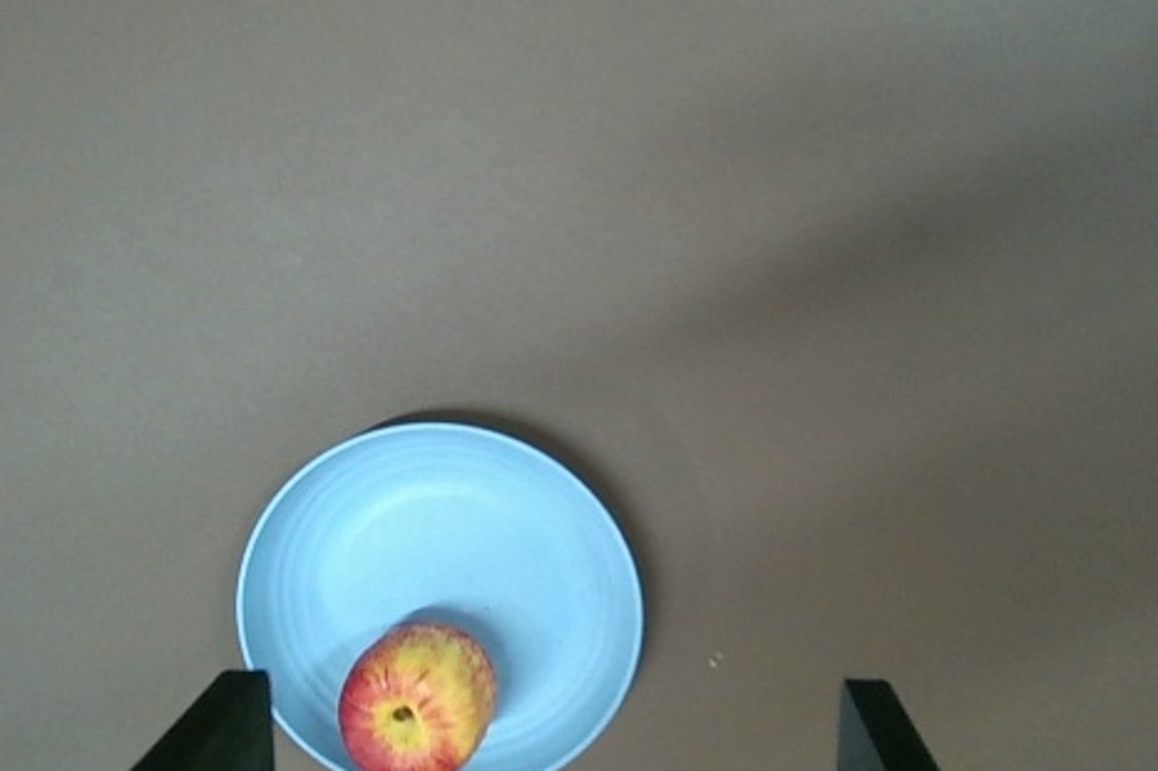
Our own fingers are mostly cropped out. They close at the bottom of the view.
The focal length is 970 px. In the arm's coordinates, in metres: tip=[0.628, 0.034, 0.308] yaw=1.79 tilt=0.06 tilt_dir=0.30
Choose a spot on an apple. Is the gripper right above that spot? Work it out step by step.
Apple: at (421, 690)
Going straight down, the gripper lands at: (595, 404)
Error right in the picture ≈ -0.081 m
Error up in the picture ≈ -0.121 m
Picture right, in the arm's axes = (cos(yaw), sin(yaw)) = (cos(1.79), sin(1.79)) = (-0.217, 0.976)
Picture up, in the arm's axes = (-sin(yaw), cos(yaw)) = (-0.976, -0.217)
Move = error right × picture right + error up × picture up = -0.081 × (-0.217, 0.976) + (-0.121) × (-0.976, -0.217) = (0.136, -0.053) m
Target = tip + move = (0.628, 0.034) + (0.136, -0.053) = (0.764, -0.019) m
Length of the move = √(0.136² + (-0.053)²) = 0.146 m
Lined up (within 0.02 m)? 0.146 ≥ 0.02, so no
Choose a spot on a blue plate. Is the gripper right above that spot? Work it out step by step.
Blue plate: at (453, 523)
Going straight down, the gripper lands at: (595, 404)
Error right in the picture ≈ -0.071 m
Error up in the picture ≈ -0.058 m
Picture right, in the arm's axes = (cos(yaw), sin(yaw)) = (cos(1.79), sin(1.79)) = (-0.217, 0.976)
Picture up, in the arm's axes = (-sin(yaw), cos(yaw)) = (-0.976, -0.217)
Move = error right × picture right + error up × picture up = -0.071 × (-0.217, 0.976) + (-0.058) × (-0.976, -0.217) = (0.072, -0.057) m
Target = tip + move = (0.628, 0.034) + (0.072, -0.057) = (0.700, -0.023) m
Length of the move = √(0.072² + (-0.057)²) = 0.092 m
Lined up (within 0.02 m)? 0.092 ≥ 0.02, so no
